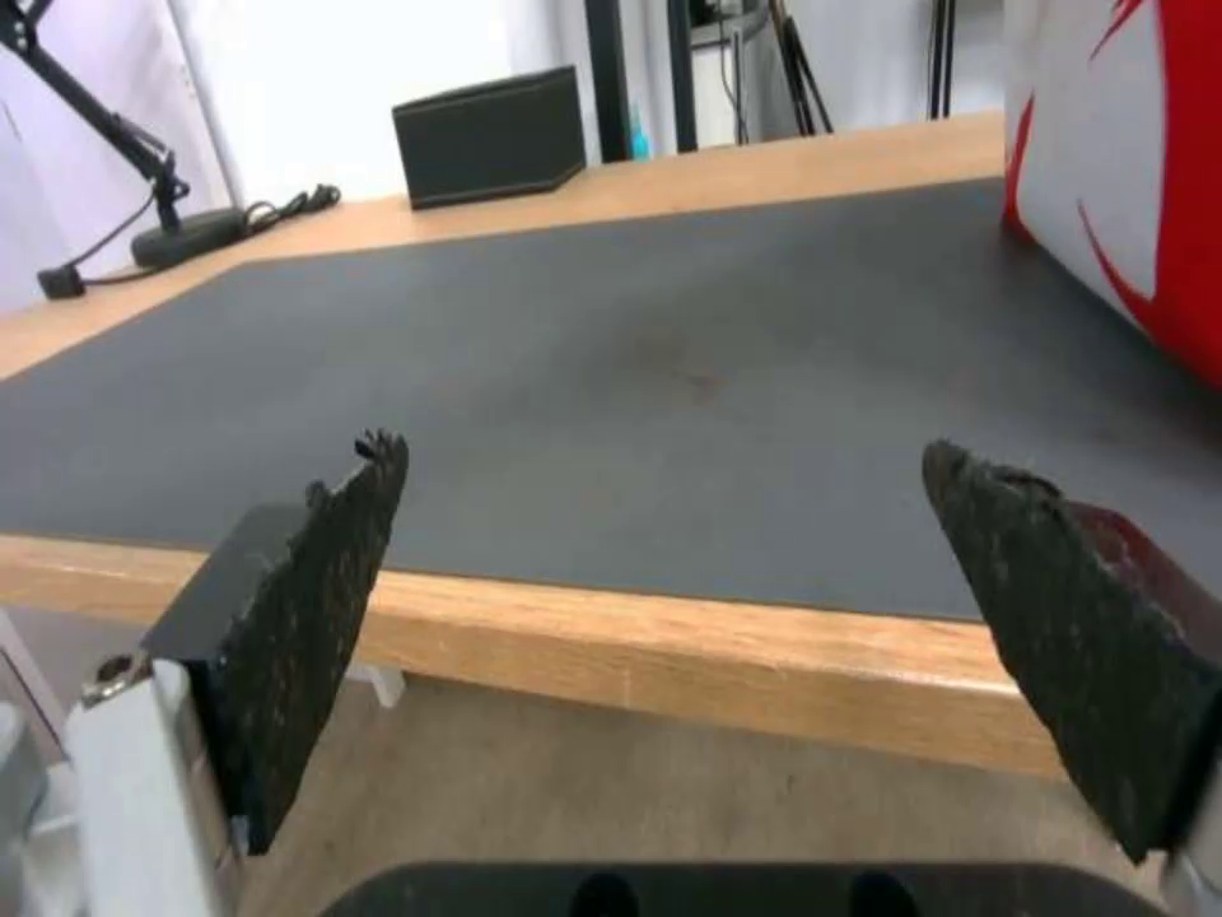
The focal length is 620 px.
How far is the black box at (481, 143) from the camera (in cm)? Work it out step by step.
Actual span: about 22.4 cm
Endpoints: (403, 160), (580, 123)
Span in pixels = sqrt((580 - 403)^2 + (160 - 123)^2) = 181 px
Depth = focal length * actual span / span in pixels = 620 * 22.4 / 181 = 76.7 cm
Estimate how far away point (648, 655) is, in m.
0.206
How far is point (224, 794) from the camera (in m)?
0.078
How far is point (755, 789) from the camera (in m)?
1.021
